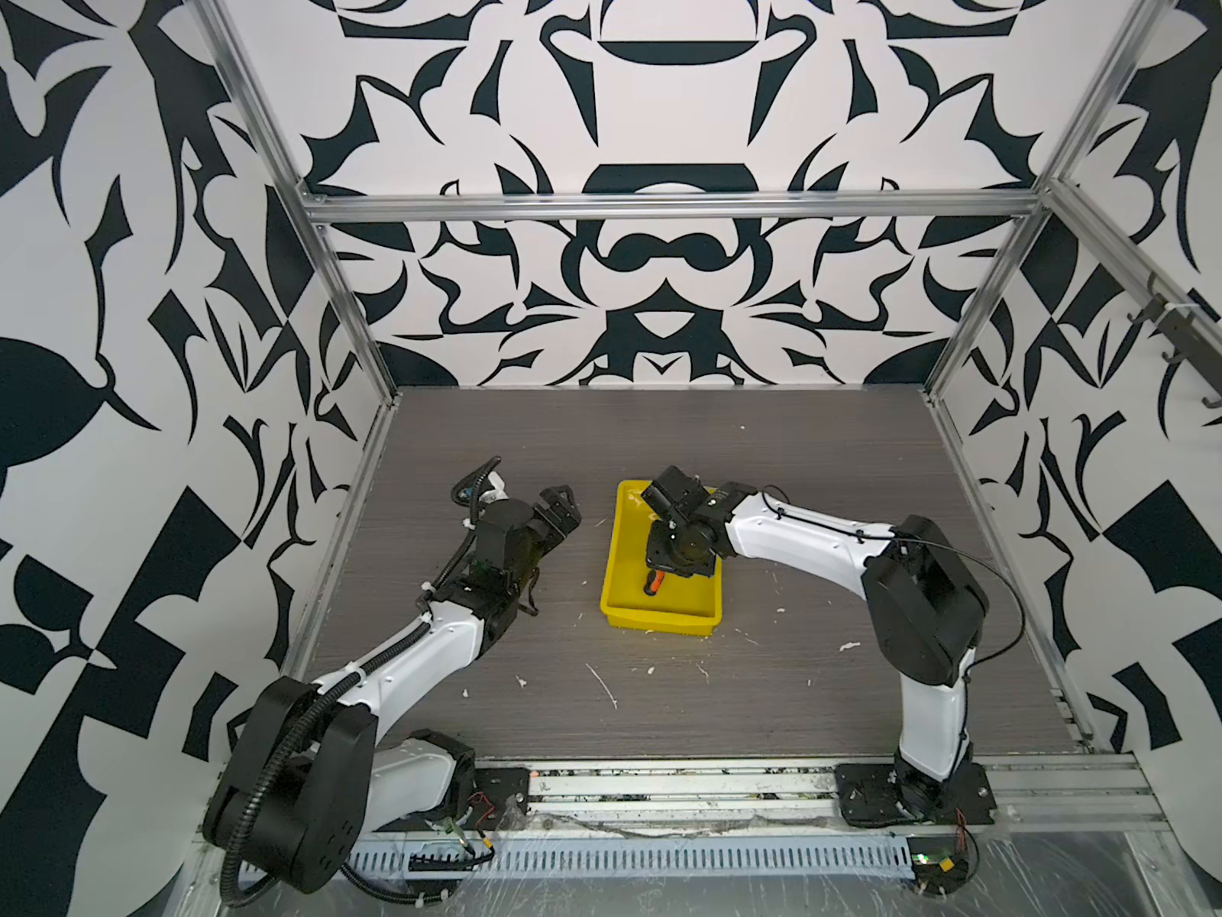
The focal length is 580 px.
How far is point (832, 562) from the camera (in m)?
0.559
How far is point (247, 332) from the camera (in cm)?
84.1
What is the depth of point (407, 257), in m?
1.042
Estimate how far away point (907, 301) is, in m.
1.121
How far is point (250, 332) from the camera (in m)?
0.850
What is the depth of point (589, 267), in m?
1.064
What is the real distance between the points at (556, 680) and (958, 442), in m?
0.936
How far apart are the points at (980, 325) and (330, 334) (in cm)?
123.4
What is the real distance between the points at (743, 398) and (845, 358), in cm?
23.0
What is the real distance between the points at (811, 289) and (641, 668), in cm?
75.1
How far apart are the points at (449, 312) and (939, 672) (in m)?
1.010
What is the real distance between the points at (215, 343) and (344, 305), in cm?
33.6
